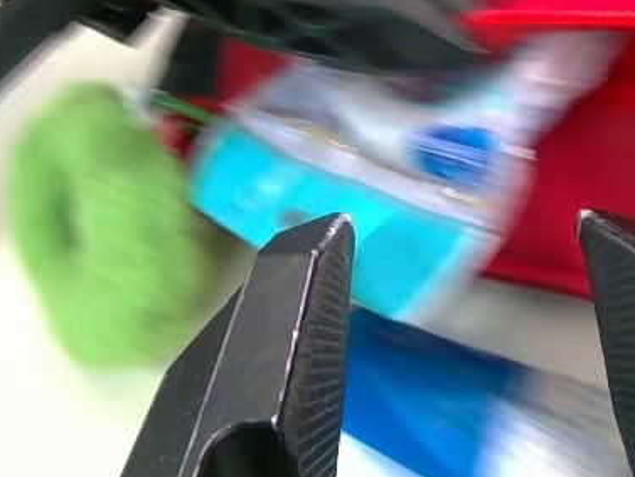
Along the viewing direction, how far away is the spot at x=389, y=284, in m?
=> 0.122 m
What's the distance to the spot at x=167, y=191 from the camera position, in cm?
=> 17.0 cm
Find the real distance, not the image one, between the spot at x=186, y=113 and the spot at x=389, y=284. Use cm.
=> 8.0 cm
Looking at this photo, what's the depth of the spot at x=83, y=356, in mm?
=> 179 mm
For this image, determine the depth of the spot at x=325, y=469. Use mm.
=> 72 mm
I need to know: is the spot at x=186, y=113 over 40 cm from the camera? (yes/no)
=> no
